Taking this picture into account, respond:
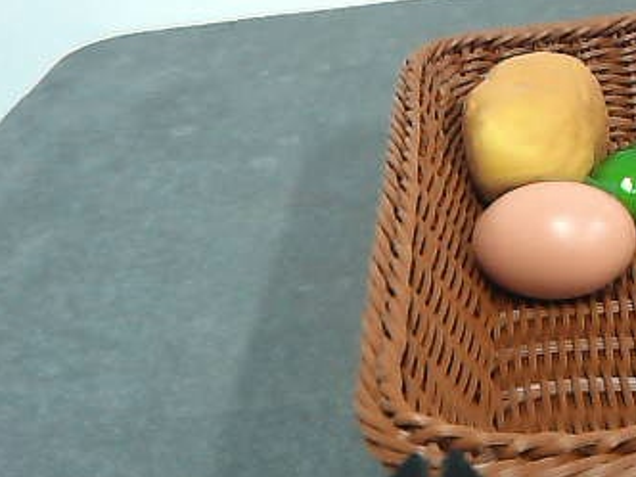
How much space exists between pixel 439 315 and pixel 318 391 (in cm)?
6.7

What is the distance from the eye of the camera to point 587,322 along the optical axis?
1.008 ft

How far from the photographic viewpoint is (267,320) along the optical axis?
36.3cm

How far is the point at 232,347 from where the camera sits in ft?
1.15

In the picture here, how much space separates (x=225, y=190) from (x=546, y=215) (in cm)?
21.5

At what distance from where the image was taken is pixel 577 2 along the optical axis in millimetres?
639

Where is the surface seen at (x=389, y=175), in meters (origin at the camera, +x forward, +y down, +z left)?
(0.319, -0.023, -0.026)

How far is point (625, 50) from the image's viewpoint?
41.2 cm

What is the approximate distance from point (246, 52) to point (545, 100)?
360 mm

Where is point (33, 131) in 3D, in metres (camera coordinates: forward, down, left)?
(0.593, -0.068, 0.180)

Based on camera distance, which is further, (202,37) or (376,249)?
(202,37)

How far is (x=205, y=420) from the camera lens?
0.32 m

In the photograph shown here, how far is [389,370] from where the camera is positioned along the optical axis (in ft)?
0.73

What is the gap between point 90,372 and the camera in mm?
356

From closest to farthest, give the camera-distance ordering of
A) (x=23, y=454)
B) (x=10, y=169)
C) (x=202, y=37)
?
(x=23, y=454)
(x=10, y=169)
(x=202, y=37)

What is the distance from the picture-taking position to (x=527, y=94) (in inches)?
13.77

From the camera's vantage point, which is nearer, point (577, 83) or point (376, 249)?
point (376, 249)

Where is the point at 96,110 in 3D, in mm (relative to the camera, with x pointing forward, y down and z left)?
(610, -85, 145)

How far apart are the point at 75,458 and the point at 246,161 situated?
0.733 ft

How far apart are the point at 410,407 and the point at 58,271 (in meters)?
0.26

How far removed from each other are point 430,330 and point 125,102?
1.325 feet

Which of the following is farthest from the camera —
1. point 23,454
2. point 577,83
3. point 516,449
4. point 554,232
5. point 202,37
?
point 202,37

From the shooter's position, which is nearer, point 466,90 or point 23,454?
point 23,454
